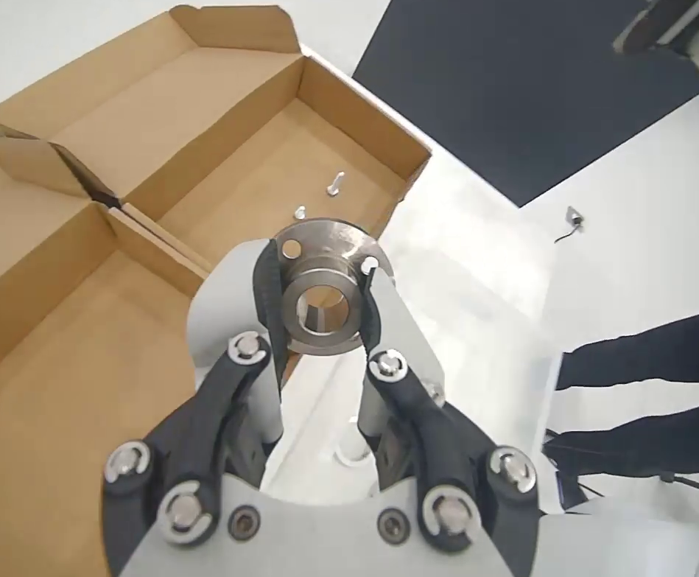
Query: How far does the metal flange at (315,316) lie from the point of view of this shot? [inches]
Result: 5.4 inches
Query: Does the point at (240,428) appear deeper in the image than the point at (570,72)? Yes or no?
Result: no
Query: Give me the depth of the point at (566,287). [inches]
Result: 67.8 inches
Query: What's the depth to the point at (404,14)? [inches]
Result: 37.5 inches
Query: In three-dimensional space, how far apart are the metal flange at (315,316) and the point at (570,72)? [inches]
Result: 43.1 inches
